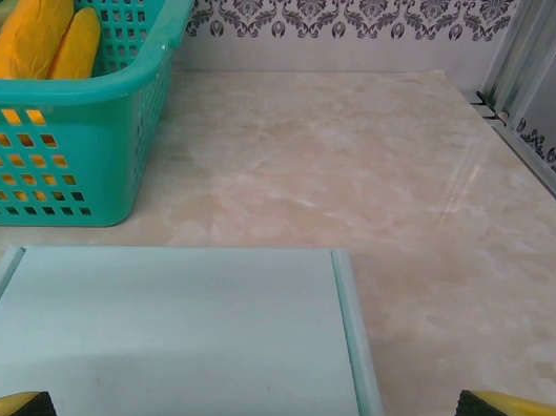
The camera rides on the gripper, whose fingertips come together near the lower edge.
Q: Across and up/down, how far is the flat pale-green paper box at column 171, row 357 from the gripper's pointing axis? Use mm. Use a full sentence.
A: The in-plane displacement from the gripper axis to the flat pale-green paper box at column 171, row 357 amounts to 31 mm to the left and 25 mm down.
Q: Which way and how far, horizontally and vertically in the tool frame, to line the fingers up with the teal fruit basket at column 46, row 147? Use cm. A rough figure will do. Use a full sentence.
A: The in-plane displacement from the gripper axis to the teal fruit basket at column 46, row 147 amounts to 10 cm to the left and 3 cm up.
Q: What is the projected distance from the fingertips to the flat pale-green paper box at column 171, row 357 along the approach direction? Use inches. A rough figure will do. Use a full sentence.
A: In the gripper's forward direction, the gap from the tips to the flat pale-green paper box at column 171, row 357 measures 2 in.
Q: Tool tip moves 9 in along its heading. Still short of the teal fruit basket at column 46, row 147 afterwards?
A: no
